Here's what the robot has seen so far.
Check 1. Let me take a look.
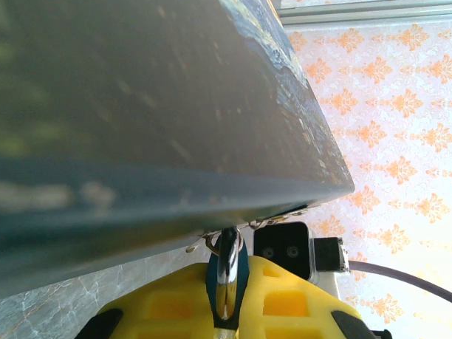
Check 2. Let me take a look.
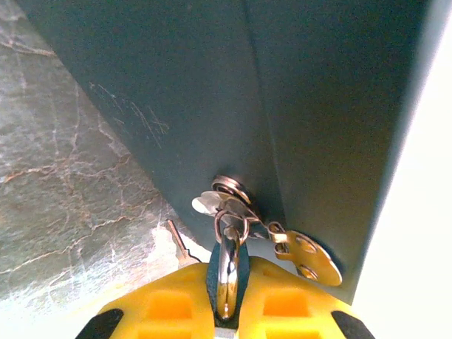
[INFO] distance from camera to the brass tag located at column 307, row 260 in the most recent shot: 0.075 meters
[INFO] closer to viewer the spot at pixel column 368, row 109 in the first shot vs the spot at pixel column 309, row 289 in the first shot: the spot at pixel column 309, row 289 in the first shot
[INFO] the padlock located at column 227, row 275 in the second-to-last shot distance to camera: 0.072 meters
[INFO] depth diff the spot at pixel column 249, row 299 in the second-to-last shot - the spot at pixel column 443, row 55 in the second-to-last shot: -0.528 meters
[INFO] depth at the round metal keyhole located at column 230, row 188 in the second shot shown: 0.070 meters
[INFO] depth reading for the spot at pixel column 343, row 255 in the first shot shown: 0.199 meters
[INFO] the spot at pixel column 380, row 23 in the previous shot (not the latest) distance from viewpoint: 0.634 meters
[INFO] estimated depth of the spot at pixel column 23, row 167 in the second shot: 0.070 meters
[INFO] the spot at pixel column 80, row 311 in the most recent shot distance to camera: 0.100 meters
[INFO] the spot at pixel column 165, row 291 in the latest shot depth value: 0.071 meters
